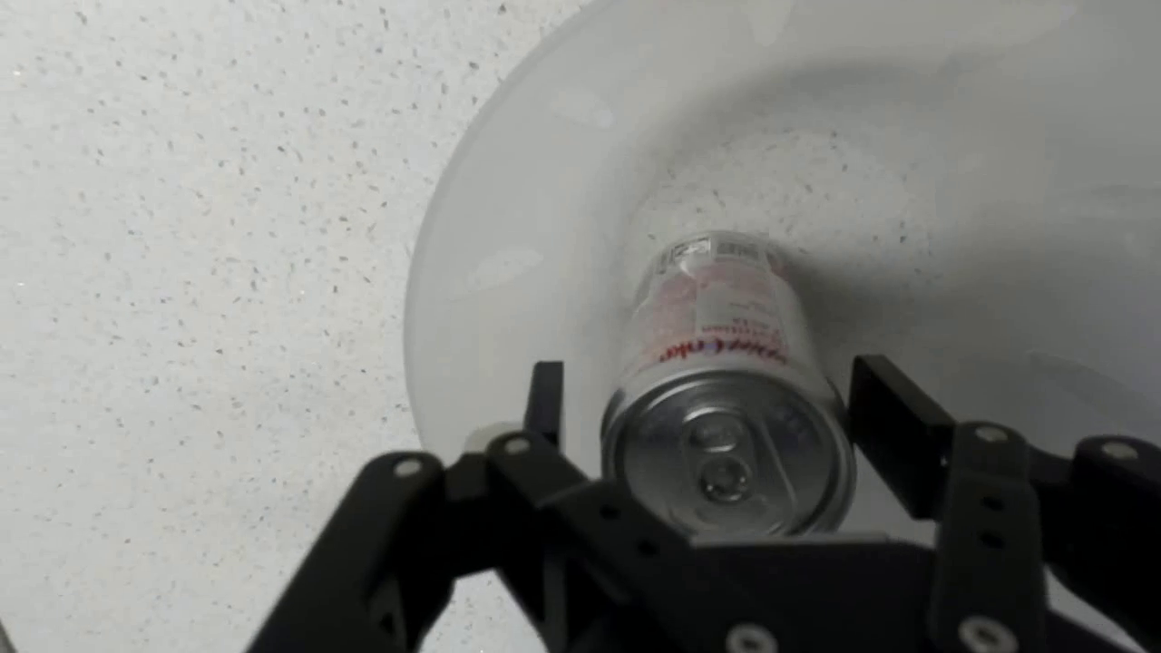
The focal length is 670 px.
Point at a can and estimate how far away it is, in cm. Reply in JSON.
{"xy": [727, 452], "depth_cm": 14.0}
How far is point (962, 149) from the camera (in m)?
0.208
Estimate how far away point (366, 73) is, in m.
0.228
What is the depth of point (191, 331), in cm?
27.7
